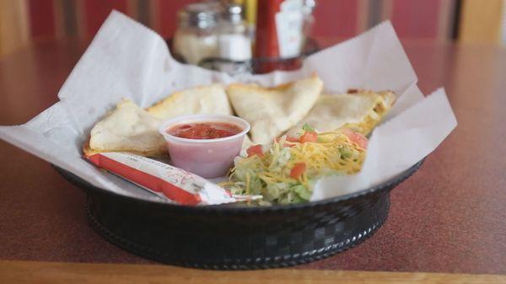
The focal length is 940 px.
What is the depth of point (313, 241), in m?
0.631
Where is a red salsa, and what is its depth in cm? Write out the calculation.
Location: (204, 130)
Edges: (167, 131), (242, 130)
Apparent size = √((242 - 167)² + (131 - 130)²) = 75 px
True size ≈ 6.0 cm
Distance = focal length × true size / apparent size = 940 × 6.0 / 75 = 75.2 cm
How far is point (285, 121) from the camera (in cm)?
83.3
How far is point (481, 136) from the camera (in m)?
0.873
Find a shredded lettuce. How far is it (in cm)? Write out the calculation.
Location: (285, 160)
Edges: (228, 187), (363, 148)
Apparent size = √((363 - 228)² + (187 - 148)²) = 141 px
True size ≈ 10.1 cm
Distance = focal length × true size / apparent size = 940 × 10.1 / 141 = 67.3 cm
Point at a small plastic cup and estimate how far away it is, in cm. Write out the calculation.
Location: (204, 148)
Edges: (167, 146), (241, 146)
Apparent size = 241 - 167 = 74 px
True size ≈ 5.8 cm
Distance = focal length × true size / apparent size = 940 × 5.8 / 74 = 73.7 cm
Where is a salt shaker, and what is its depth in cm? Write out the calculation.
Location: (234, 34)
Edges: (231, 3), (237, 61)
Apparent size = √((237 - 231)² + (61 - 3)²) = 58 px
True size ≈ 6.4 cm
Distance = focal length × true size / apparent size = 940 × 6.4 / 58 = 103.7 cm
